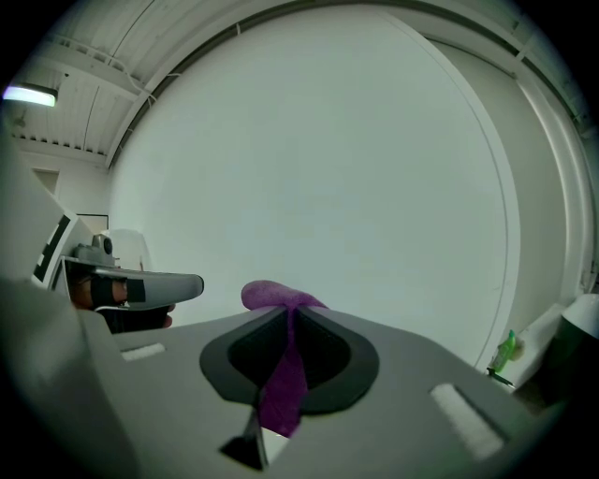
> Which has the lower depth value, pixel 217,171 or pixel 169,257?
Pixel 217,171.
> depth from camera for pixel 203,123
About 41.3 centimetres.
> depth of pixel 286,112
About 32.4 centimetres.
